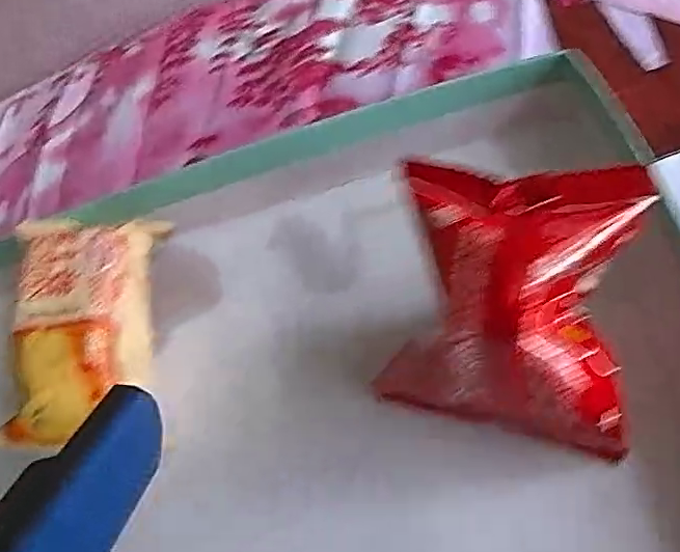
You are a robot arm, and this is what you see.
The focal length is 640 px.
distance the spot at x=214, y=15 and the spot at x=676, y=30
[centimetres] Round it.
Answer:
26
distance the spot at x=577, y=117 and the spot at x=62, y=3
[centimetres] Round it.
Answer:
41
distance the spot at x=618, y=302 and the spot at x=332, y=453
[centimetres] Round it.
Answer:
10
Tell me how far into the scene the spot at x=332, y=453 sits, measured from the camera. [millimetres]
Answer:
192
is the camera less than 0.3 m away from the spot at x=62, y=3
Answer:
nope
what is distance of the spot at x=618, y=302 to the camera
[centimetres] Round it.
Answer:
18
